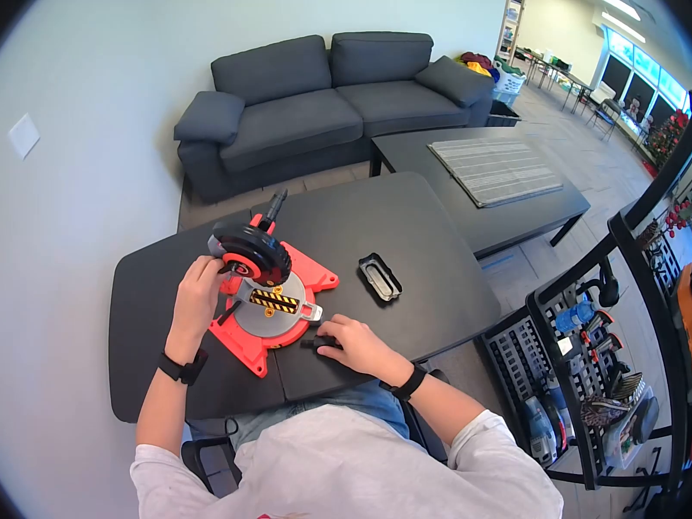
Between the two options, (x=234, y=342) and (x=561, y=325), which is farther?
(x=561, y=325)

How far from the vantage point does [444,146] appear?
1148 mm

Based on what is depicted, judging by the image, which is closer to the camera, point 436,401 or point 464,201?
point 436,401

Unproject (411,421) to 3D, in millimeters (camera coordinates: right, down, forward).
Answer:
(159, 388, 540)

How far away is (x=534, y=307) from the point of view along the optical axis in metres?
0.685

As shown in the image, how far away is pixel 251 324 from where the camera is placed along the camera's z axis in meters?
0.461

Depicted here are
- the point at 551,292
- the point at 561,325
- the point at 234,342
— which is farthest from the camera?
the point at 551,292

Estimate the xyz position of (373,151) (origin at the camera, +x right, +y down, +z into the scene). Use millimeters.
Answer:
(134, -519, 1202)

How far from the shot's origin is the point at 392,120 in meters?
1.426

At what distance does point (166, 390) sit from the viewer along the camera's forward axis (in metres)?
0.277

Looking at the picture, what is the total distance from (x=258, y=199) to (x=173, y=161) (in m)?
0.533

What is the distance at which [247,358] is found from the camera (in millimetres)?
438

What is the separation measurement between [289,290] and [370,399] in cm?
27.2

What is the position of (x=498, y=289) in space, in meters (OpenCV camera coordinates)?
(0.782, 0.150, 1.201)

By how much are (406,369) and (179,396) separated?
13.78 inches

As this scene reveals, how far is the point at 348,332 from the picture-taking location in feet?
1.348

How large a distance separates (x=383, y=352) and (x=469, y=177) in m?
0.935

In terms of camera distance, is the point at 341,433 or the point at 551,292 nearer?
the point at 341,433

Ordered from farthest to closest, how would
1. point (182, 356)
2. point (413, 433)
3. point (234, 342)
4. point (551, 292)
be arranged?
point (551, 292), point (413, 433), point (234, 342), point (182, 356)

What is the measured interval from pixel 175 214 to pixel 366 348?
4.171ft

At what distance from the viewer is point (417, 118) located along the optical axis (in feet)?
4.703

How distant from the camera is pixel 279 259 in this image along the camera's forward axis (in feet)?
1.188

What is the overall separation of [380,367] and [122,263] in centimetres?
94.2
